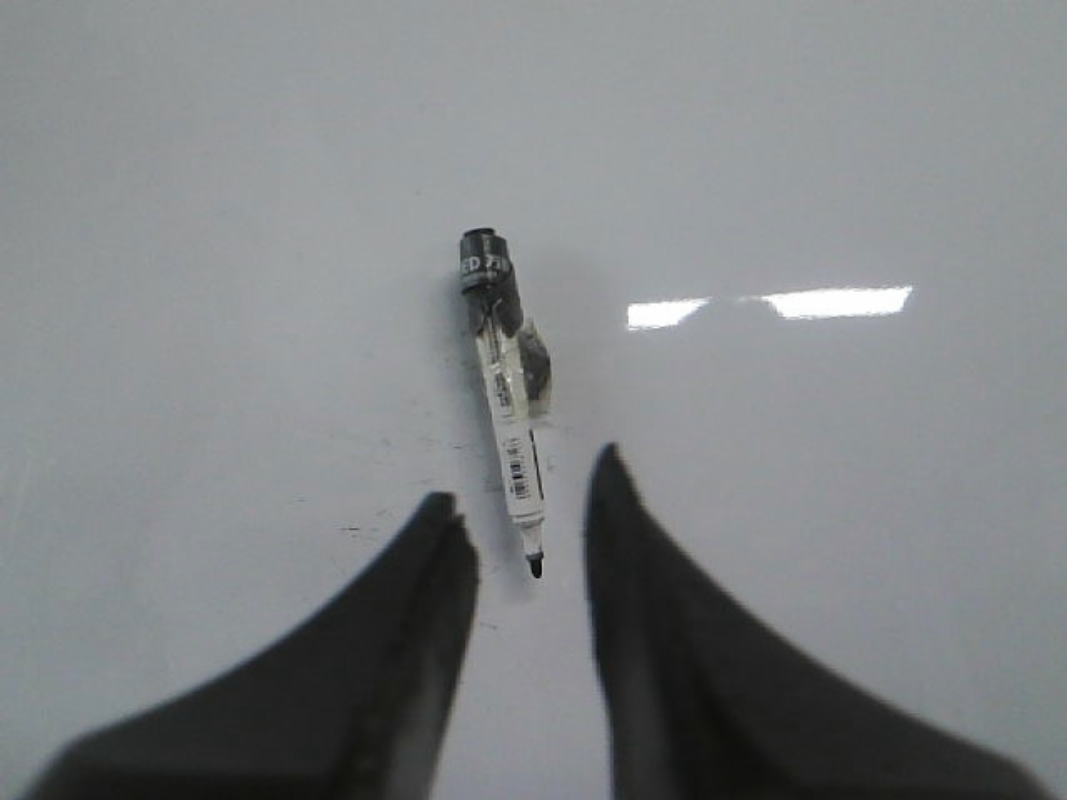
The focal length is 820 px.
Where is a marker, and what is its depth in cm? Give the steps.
Location: (512, 357)
Endpoints: (485, 228), (545, 516)
Size in the image = √((545 − 485)² + (516 − 228)²) = 294 px
Actual size ≈ 11.3 cm
Depth = focal length × actual size / size in the image = 820 × 11.3 / 294 = 31.5 cm
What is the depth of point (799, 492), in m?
0.333
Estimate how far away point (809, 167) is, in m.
0.334
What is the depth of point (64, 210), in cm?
35.4
